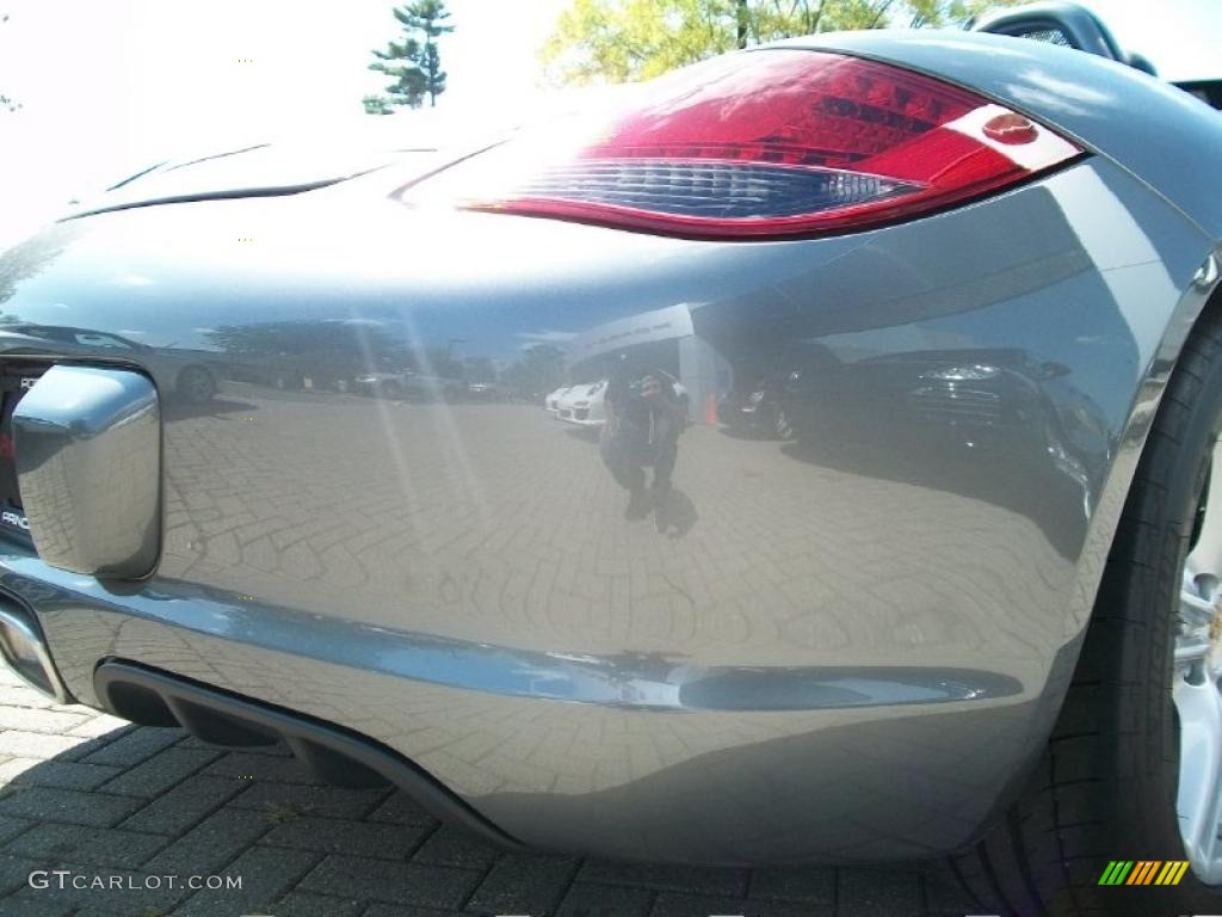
distance camera to the taillight lens: 40.7 in
